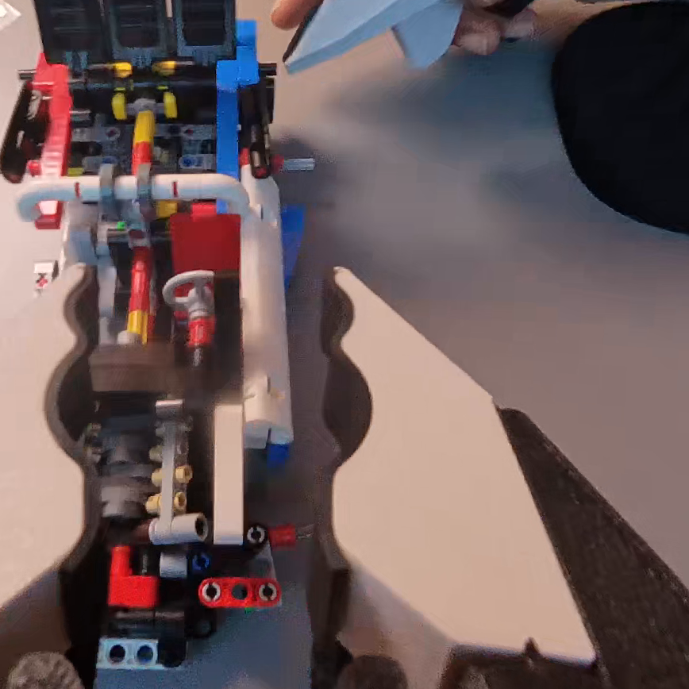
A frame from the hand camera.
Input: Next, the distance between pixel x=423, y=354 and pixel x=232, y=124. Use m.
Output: 0.139
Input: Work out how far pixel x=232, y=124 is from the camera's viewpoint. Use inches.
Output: 8.4
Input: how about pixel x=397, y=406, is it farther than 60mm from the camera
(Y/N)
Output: Y.
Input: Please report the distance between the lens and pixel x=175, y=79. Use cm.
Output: 21.0
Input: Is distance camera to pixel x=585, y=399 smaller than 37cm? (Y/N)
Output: Y.
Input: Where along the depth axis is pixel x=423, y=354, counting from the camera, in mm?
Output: 109
